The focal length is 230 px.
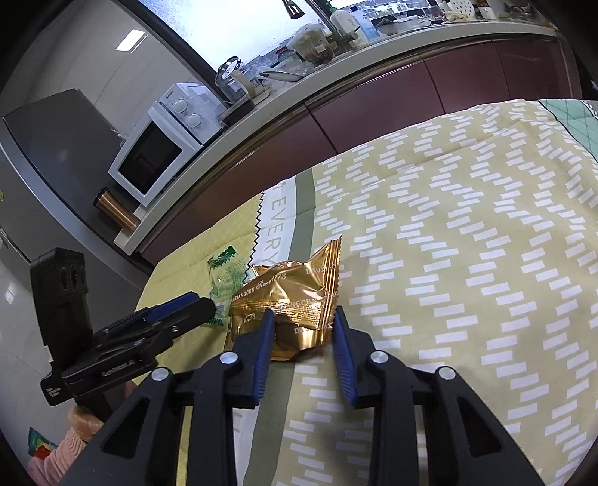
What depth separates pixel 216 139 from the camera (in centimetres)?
66.1

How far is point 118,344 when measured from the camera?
0.11m

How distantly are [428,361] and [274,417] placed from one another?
93mm

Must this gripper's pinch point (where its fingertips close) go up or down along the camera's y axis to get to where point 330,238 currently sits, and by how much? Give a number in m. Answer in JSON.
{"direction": "up", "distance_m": 0.052}

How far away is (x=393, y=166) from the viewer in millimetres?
171

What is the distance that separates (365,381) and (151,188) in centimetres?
92.6

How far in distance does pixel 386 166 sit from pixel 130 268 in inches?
33.47

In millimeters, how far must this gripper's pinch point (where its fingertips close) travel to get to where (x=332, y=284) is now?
29

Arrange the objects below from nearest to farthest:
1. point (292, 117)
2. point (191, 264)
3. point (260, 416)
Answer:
point (260, 416) → point (191, 264) → point (292, 117)

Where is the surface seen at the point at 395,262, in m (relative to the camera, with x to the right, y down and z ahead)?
(0.057, 0.002, 0.130)

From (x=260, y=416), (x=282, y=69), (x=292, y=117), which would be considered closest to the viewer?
(x=260, y=416)

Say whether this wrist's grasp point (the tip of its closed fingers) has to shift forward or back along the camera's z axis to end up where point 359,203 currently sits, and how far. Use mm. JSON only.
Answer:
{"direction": "forward", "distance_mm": 49}

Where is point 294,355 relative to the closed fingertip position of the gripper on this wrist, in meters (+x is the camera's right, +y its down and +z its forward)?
(-0.005, 0.023, 0.005)

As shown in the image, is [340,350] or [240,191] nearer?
[340,350]

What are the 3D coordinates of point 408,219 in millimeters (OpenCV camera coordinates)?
(73, -26, 141)

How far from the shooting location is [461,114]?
14.1cm

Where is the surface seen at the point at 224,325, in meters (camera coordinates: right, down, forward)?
(-0.065, 0.056, 0.182)

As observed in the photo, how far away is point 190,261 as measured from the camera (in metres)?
0.32

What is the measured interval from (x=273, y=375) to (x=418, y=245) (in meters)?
0.12

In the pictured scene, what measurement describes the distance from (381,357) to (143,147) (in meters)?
0.90

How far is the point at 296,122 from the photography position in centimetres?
46.4

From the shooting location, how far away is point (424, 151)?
0.15m

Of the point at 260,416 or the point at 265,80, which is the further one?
the point at 265,80

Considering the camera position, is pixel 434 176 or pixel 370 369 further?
pixel 434 176

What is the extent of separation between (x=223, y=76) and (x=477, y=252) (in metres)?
1.03

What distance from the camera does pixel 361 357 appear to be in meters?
0.08

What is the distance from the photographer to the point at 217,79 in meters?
0.69
